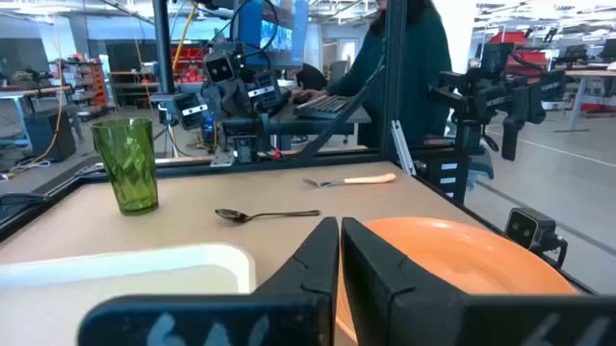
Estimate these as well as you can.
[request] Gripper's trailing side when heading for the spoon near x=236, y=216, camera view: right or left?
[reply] Right.
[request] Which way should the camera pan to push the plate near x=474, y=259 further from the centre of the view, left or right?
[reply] Left.
